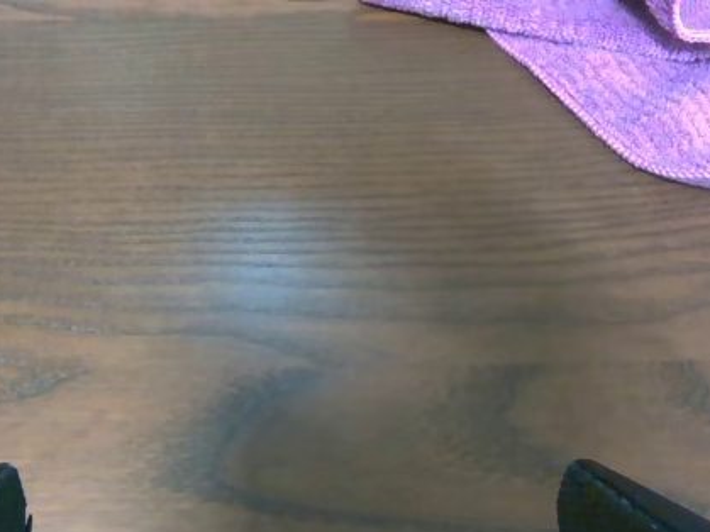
1. How far is the purple cloth @ (692, 78) from the end of the gripper fingers? In mm, please. Answer in a sentence.
I estimate 275mm.
